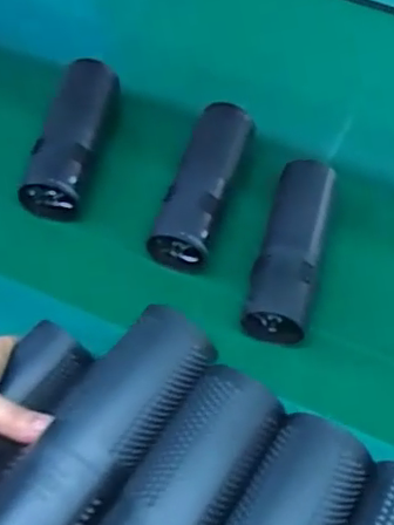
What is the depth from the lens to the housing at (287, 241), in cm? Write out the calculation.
Edges: (311, 160), (269, 341)
Real size across the line of sight ≈ 16.1 cm
Apparent size = √((311 - 269)² + (341 - 160)²) = 186 px
Focal length ≈ 680 px
Distance from the camera = focal length · real size / apparent size = 680 · 16.1 / 186 = 58.9 cm
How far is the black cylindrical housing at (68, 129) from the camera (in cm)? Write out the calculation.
Edges: (98, 60), (44, 218)
Real size across the line of sight ≈ 15.9 cm
Apparent size = √((98 - 44)² + (218 - 60)²) = 167 px
Distance from the camera = focal length · real size / apparent size = 680 · 15.9 / 167 = 64.7 cm
